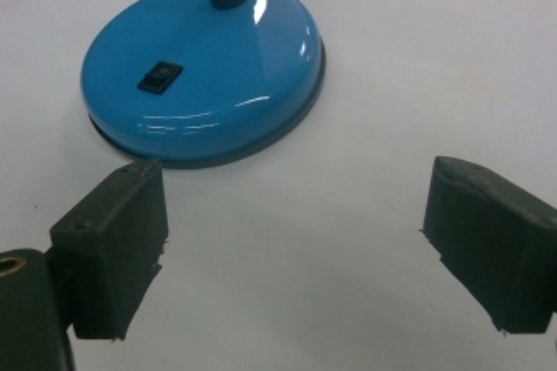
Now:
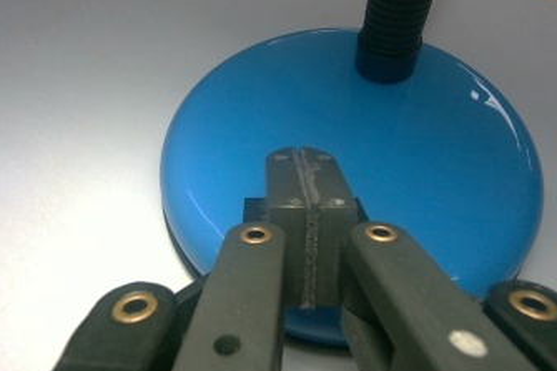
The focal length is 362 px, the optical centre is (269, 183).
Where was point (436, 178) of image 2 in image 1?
[248, 58]
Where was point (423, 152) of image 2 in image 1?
[244, 45]
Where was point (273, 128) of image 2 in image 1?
[150, 45]
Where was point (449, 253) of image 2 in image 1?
[248, 96]
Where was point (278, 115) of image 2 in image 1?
[155, 37]
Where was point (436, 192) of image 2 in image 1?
[247, 65]
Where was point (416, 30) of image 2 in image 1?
out of view
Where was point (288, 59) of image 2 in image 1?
[166, 2]
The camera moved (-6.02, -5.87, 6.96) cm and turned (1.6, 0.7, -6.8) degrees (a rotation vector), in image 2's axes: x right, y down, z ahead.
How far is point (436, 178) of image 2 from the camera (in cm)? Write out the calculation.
Match in image 1: (248, 58)
Lens distortion: small
With the camera's turn undone = (248, 58) rotated by (-1.6, -0.7, 6.8) degrees = (258, 67)
Disparity in x = 258 - 436 = -178 px
Pixels from centre = 258 - 269 = -11 px
Depth = (focal length * move right - pixels from centre * move ahead) / disparity = (362 * (-6.02) - (-11) * 6.96) / (-178) = (-2179.24 - (-76.56)) / (-178) = -2102.68 / (-178) = 11.8 cm
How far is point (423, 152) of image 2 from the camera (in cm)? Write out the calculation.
Match in image 1: (244, 45)
Lens distortion: small
With the camera's turn undone = (244, 45) rotated by (-1.6, -0.7, 6.8) degrees = (256, 54)
Disparity in x = 256 - 423 = -167 px
Pixels from centre = 256 - 269 = -13 px
Depth = (focal length * move right - pixels from centre * move ahead) / disparity = (362 * (-6.02) - (-13) * 6.96) / (-167) = (-2179.24 - (-90.48)) / (-167) = -2088.76 / (-167) = 12.5 cm
